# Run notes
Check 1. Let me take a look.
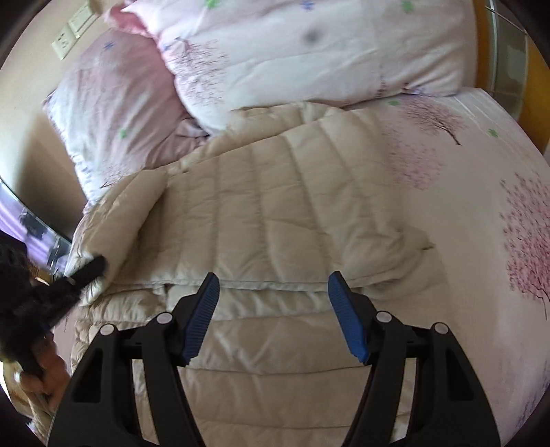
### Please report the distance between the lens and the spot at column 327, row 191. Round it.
7 in.

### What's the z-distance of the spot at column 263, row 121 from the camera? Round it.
10 in.

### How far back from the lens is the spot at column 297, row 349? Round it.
5 in.

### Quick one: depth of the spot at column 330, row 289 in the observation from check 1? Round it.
4 in.

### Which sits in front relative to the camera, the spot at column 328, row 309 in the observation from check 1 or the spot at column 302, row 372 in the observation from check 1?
The spot at column 302, row 372 in the observation from check 1.

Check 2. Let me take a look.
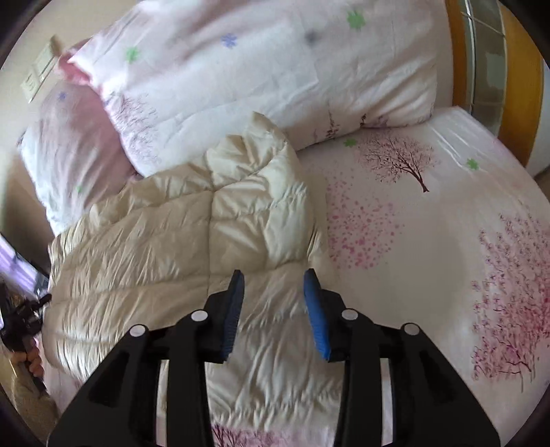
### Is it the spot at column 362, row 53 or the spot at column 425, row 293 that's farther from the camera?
The spot at column 362, row 53.

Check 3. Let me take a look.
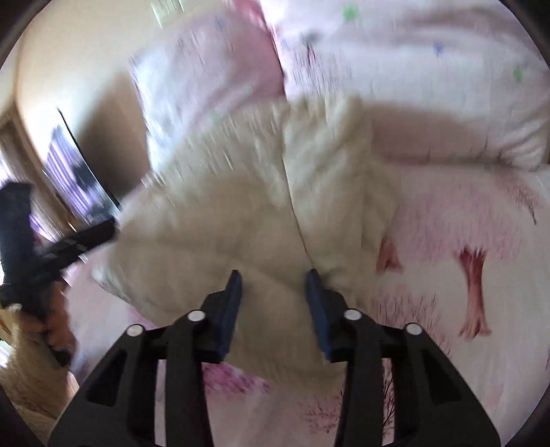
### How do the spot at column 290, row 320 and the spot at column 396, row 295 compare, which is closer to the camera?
The spot at column 290, row 320.

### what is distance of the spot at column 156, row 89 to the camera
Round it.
15 in.

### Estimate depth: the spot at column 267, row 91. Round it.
13 in.

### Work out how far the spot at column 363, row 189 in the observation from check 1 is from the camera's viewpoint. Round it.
6 in.

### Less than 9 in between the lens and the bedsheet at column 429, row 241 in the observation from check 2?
Yes.

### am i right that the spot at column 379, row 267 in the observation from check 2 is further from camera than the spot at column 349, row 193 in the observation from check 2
No.

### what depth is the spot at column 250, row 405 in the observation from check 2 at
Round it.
4 in.

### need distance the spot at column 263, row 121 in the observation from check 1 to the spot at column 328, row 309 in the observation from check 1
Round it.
9 in.

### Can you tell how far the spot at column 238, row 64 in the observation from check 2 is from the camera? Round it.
6 in.

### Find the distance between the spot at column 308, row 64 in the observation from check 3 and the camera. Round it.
11 in.

